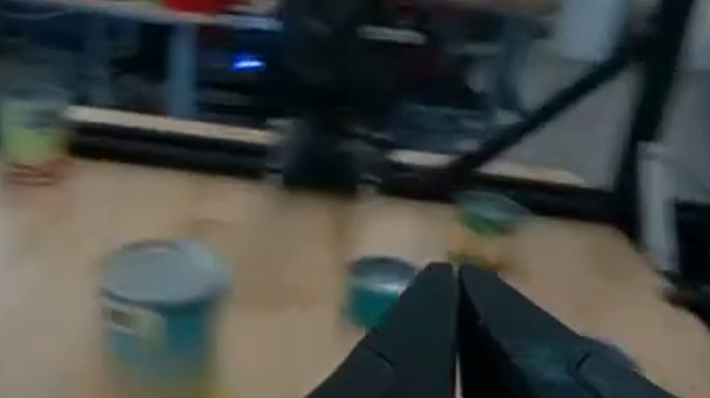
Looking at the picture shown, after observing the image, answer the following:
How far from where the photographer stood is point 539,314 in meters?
0.084

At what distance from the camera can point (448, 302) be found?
8.8 cm

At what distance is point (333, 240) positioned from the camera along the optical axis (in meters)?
0.650

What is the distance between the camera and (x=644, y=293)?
63.2cm

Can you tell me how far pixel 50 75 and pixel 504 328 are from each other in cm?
377.1

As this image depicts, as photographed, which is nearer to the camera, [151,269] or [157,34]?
[151,269]

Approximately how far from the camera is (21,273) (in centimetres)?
52.2

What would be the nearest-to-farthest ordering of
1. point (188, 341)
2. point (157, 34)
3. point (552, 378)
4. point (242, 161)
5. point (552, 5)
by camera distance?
point (552, 378), point (188, 341), point (242, 161), point (552, 5), point (157, 34)

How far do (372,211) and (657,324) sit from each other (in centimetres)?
30.9

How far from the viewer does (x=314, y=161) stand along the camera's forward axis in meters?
0.764

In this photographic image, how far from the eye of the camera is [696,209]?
851mm

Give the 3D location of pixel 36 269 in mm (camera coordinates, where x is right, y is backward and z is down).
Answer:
(-244, -531, 54)

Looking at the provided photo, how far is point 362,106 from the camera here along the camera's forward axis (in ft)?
2.439

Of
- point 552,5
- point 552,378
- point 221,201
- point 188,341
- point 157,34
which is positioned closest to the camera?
point 552,378

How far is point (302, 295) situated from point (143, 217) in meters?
0.189

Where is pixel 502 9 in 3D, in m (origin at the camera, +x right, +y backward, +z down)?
(0.556, -2.460, -0.713)

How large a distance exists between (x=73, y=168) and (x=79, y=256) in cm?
20.5

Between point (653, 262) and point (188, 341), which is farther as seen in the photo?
point (653, 262)

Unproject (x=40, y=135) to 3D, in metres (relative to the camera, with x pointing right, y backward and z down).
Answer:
(-0.310, -0.683, -0.064)

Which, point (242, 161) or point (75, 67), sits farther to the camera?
point (75, 67)

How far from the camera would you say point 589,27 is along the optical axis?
4.972 m

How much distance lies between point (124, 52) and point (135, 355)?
3209 mm

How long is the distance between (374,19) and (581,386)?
554 millimetres
